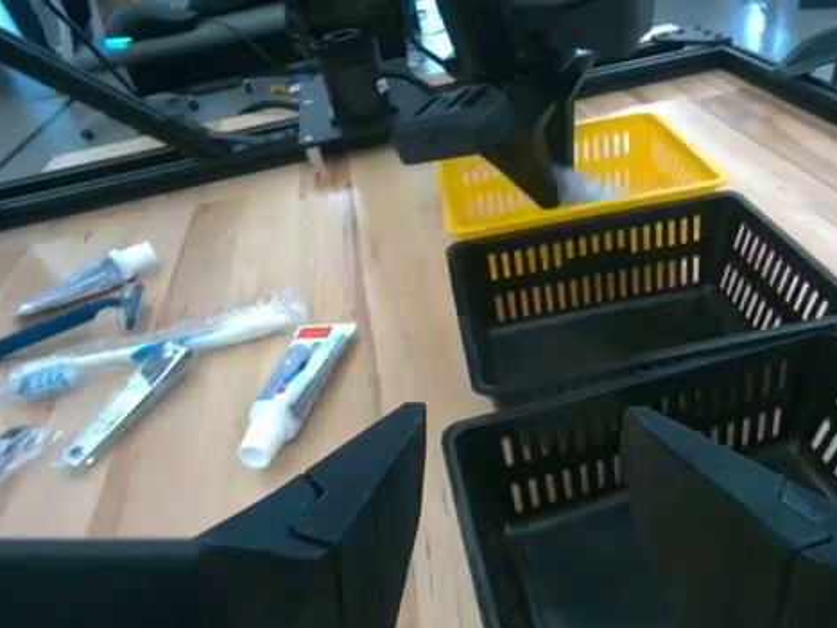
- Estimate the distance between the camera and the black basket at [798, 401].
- About 0.229 m.
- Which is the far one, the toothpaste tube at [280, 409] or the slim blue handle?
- The slim blue handle is further.
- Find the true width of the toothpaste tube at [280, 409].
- 0.025 m wide.
